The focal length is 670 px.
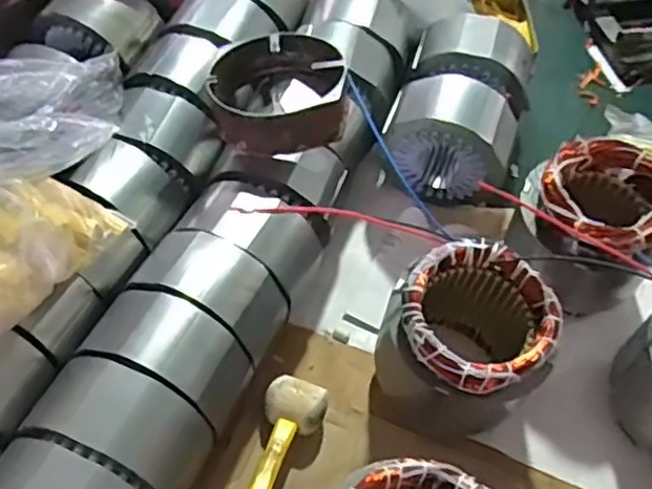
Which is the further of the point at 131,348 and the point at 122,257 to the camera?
the point at 122,257

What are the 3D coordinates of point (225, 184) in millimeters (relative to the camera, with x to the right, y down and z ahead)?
(-111, -66, 729)

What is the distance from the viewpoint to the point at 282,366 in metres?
0.732

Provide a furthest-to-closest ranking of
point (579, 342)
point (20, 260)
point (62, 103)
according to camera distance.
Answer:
point (579, 342), point (62, 103), point (20, 260)

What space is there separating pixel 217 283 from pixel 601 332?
433 millimetres

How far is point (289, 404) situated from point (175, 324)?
0.146m

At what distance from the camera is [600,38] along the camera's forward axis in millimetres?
1019

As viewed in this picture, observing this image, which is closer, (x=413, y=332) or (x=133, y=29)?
(x=413, y=332)

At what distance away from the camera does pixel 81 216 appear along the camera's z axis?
606 millimetres

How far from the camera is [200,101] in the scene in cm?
78.1

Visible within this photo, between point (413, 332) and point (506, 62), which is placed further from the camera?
point (506, 62)

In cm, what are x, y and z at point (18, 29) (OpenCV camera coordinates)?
(-41.9, -29.2, 89.1)

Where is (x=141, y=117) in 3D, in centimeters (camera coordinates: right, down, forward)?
(-20.5, -14.1, 73.1)

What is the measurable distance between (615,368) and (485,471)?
0.568 feet

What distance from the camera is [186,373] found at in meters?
0.582

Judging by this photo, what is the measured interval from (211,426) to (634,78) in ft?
2.583

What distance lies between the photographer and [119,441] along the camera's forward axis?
1.810 ft

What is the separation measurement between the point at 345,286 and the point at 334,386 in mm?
129

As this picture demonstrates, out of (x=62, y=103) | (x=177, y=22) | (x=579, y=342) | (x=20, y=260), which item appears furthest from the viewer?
(x=177, y=22)

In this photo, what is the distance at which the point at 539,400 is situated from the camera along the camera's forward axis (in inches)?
28.25

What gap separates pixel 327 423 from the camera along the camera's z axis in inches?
27.44

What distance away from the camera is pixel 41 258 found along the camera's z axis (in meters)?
0.551

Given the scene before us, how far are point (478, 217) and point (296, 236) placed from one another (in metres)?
0.261
